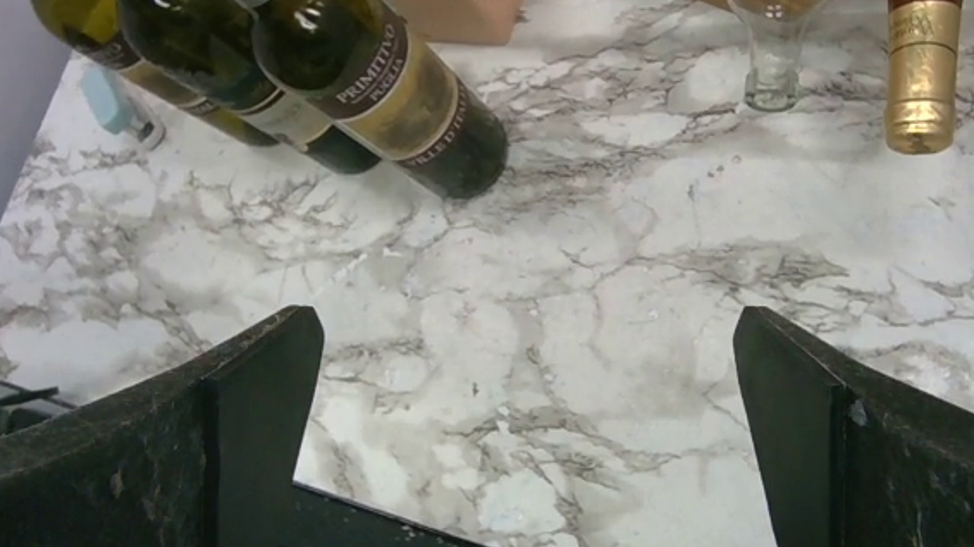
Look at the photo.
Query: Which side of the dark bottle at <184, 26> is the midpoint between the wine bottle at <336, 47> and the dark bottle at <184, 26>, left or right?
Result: Right.
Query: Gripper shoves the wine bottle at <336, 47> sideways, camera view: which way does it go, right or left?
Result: Left.
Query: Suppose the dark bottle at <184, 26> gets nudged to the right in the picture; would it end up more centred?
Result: Yes.
